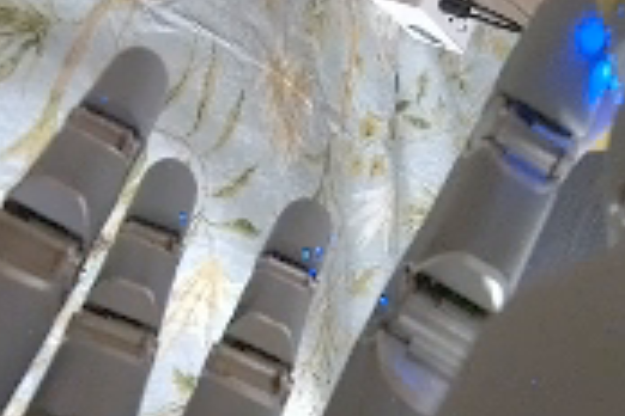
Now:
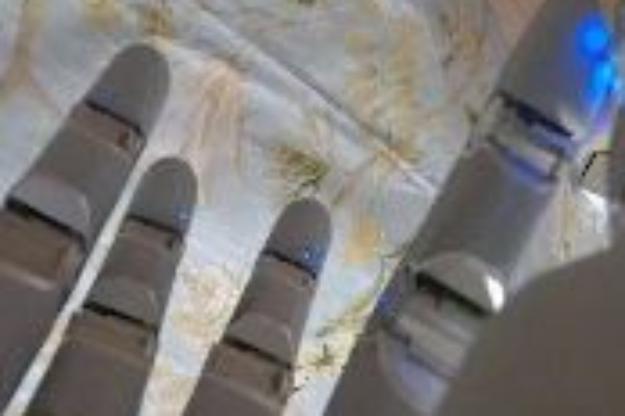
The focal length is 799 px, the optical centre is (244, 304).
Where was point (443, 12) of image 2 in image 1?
out of view
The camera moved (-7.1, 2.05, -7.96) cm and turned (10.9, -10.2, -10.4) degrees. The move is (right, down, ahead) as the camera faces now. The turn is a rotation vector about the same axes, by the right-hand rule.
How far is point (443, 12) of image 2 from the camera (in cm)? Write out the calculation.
In image 1: out of view, so can't triangulate
Depth ≈ 64.7 cm
